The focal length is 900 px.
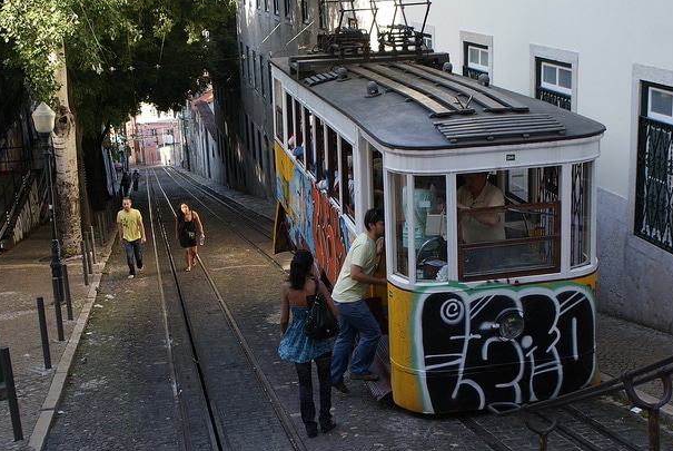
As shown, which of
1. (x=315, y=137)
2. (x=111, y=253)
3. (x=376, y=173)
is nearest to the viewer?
(x=376, y=173)

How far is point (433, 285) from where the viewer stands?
7.34m

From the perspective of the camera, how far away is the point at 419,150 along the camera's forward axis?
7152 mm

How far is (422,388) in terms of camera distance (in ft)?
24.8

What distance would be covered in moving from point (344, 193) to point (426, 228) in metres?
2.36

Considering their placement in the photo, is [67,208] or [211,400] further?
[67,208]

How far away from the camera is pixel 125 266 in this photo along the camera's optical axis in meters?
18.1

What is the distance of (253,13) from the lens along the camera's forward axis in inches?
1492

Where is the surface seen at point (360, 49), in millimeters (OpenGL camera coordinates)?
(323, 2318, -11938)

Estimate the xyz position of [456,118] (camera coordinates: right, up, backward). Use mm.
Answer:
(1012, 900, -7627)

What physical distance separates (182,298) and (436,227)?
24.8ft

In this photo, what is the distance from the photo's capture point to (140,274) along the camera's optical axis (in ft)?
55.3

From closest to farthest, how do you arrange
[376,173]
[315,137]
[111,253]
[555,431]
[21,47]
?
[555,431] < [376,173] < [315,137] < [21,47] < [111,253]

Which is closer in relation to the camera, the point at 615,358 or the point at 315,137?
the point at 615,358

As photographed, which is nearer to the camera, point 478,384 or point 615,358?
point 478,384

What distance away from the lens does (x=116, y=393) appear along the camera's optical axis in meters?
9.39

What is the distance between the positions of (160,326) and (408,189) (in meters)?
6.04

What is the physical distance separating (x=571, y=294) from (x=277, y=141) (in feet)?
28.3

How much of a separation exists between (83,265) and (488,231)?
9.84 m

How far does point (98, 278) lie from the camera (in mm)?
16187

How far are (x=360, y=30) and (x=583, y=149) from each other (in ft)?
18.0

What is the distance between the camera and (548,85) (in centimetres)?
1229

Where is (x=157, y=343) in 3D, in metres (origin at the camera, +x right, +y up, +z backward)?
(-2.26, -1.48, -11.38)
